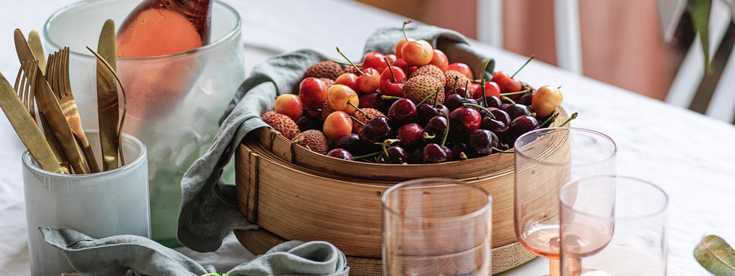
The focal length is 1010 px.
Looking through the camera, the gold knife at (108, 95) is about seventy-two centimetres away.
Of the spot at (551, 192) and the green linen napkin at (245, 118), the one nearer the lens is the spot at (551, 192).
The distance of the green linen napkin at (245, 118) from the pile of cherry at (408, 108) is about twelve centimetres.
